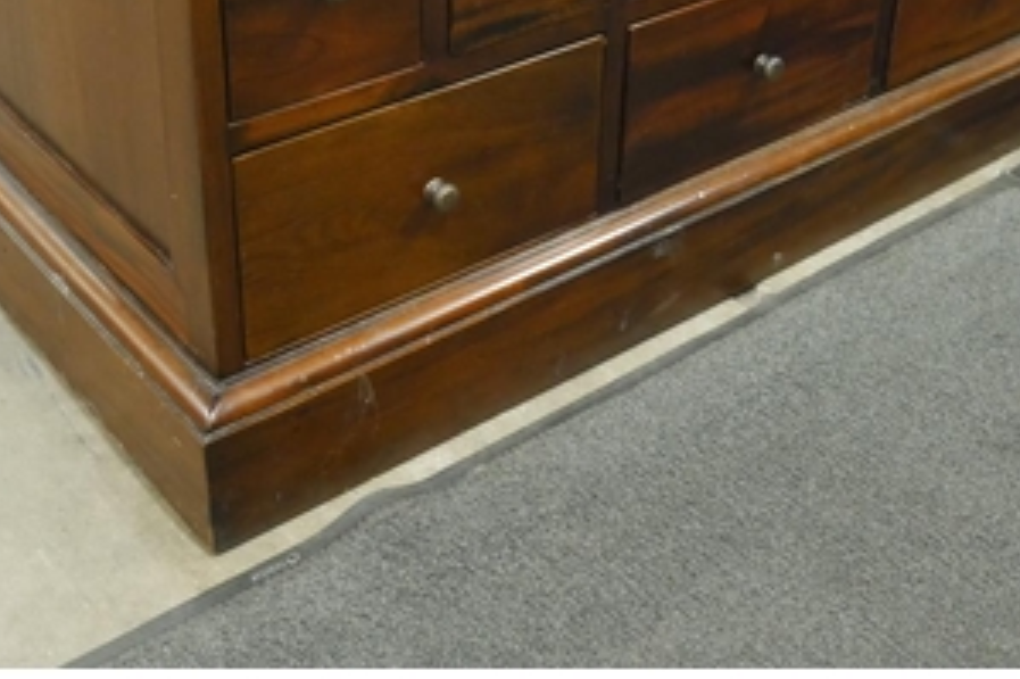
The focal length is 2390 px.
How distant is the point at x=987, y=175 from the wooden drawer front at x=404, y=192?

About 2.3 ft.

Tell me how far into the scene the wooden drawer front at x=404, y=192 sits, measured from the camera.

About 5.8 ft.

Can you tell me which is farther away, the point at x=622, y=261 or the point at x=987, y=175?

The point at x=987, y=175.

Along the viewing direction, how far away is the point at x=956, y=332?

About 6.6 ft.

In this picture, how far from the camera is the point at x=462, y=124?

About 5.8 ft.

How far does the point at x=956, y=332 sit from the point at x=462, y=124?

About 1.6 ft.

